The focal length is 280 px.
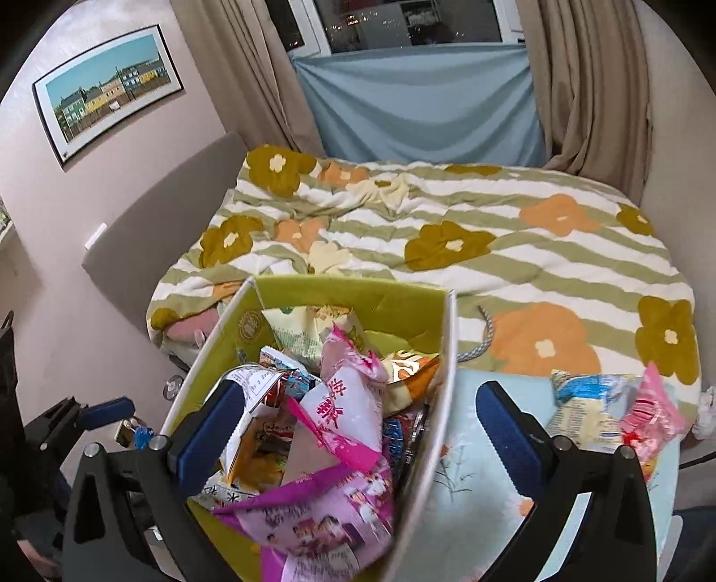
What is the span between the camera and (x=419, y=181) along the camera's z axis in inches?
37.50

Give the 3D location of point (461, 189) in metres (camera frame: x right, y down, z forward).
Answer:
(0.371, -0.418, 0.885)

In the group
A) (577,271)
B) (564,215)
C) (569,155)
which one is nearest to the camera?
(577,271)

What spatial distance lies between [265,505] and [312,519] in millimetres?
32

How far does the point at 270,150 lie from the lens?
39.37 inches

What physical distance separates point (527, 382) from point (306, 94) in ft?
5.282

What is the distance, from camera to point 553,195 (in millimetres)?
731

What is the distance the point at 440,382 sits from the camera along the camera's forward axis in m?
0.221

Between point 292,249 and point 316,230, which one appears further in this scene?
point 316,230

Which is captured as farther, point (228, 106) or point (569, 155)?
point (228, 106)

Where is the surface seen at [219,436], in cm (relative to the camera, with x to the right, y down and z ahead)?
(-5.0, 4.7, 8.1)

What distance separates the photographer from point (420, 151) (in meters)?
1.305

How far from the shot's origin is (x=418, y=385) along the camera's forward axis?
0.245 metres

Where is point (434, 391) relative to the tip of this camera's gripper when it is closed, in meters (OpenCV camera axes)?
(0.066, 0.039, 0.098)

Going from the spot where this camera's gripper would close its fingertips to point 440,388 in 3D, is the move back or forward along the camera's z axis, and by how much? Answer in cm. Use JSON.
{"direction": "forward", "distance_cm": 8.3}

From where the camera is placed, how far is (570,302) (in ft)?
1.710

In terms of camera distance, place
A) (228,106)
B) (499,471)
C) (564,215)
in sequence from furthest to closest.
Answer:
(228,106)
(564,215)
(499,471)

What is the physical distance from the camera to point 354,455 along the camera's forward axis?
166 mm

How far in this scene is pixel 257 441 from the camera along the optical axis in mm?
238

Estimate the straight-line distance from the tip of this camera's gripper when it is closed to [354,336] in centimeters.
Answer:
14.9

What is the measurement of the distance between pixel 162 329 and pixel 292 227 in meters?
0.623

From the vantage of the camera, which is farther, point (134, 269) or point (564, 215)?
point (134, 269)

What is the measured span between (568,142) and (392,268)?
0.979 metres

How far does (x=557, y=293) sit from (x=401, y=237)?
1.557 ft

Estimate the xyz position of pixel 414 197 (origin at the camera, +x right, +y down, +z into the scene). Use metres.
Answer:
(0.202, -0.386, 0.924)

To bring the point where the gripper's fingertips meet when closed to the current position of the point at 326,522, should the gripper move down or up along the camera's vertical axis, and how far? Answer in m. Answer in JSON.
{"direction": "down", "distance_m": 0.103}

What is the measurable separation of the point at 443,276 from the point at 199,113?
4.951 feet
